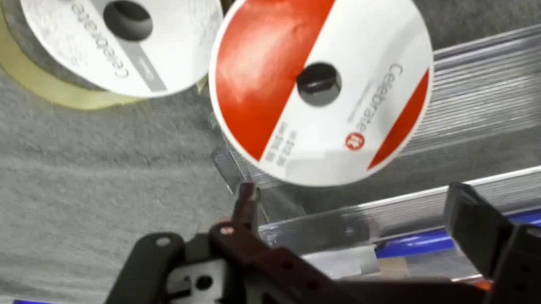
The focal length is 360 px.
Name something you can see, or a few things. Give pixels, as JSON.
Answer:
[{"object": "red spool", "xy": [358, 80]}]

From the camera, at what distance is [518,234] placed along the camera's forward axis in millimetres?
112

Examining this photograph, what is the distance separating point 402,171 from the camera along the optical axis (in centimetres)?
28.3

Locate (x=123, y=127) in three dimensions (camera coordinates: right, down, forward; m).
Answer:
(-0.094, -0.016, 0.238)

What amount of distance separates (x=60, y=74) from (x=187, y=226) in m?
0.173

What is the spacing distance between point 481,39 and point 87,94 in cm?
22.2

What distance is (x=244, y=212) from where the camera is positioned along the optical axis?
129 mm

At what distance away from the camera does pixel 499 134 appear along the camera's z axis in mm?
257

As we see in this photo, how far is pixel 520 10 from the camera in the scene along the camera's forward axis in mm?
190

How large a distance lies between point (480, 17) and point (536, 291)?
16.1 cm

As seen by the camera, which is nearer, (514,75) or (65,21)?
(65,21)

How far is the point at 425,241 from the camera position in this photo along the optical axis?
0.274 meters

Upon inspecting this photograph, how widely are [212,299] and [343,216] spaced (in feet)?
0.577

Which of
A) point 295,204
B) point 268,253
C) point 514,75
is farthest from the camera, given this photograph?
point 295,204

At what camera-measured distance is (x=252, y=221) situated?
0.131m

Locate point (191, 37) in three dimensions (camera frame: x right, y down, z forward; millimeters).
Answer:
(-37, -53, 173)

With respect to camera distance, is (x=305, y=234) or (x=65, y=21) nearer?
(x=65, y=21)

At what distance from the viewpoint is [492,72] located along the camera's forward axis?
217 mm
